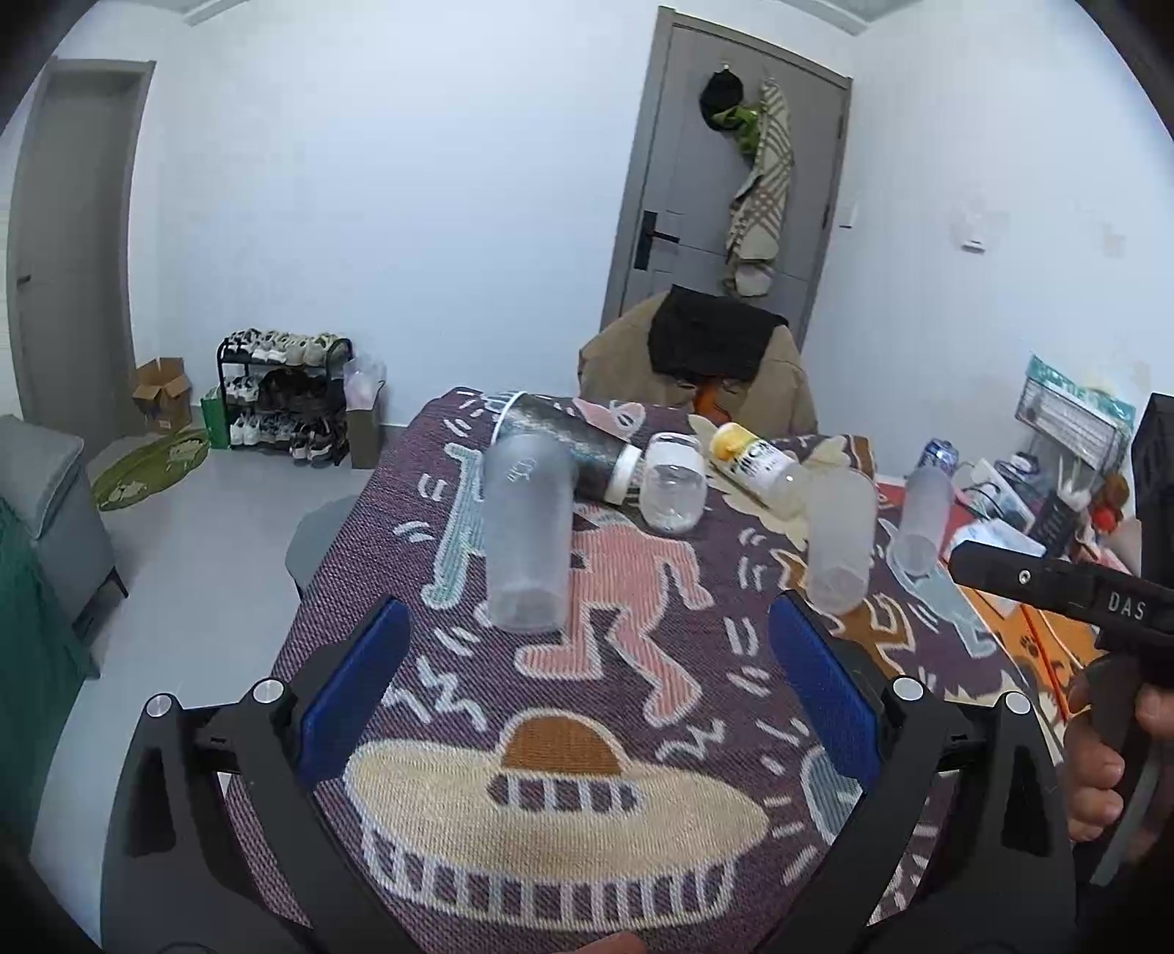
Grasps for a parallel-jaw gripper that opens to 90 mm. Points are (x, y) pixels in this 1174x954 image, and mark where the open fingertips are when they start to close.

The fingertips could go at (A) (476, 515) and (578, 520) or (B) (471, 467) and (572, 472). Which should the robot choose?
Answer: A

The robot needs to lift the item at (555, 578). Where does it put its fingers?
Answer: [[470, 528], [584, 529]]

